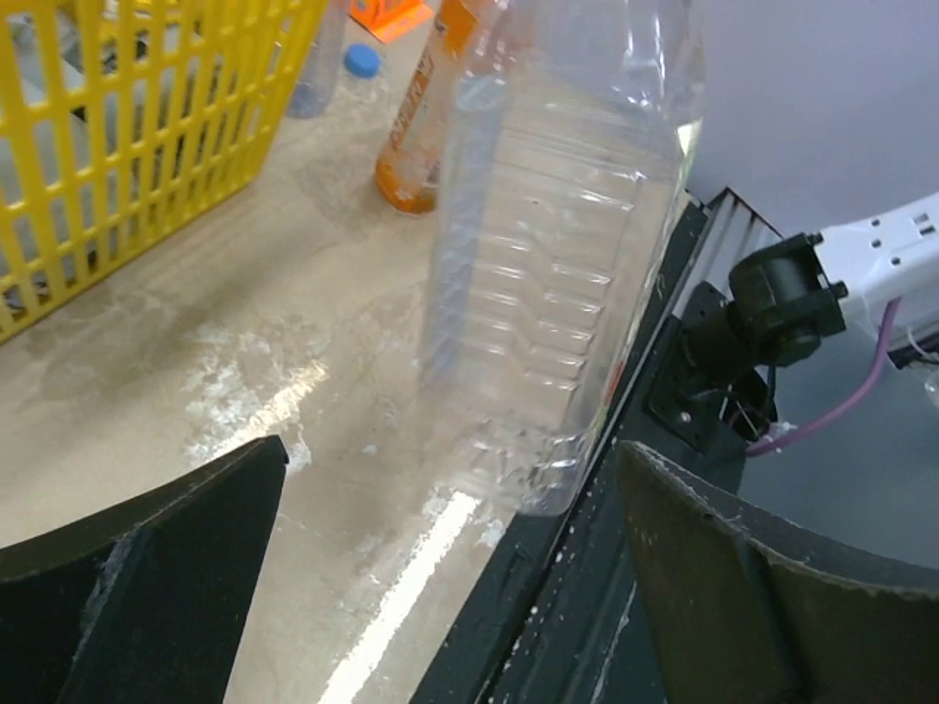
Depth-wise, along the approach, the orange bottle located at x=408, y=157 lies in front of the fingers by 32.0cm.
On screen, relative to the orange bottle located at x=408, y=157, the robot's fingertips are lower.
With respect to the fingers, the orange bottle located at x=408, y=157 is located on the left.
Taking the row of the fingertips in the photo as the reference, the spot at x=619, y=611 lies below it.
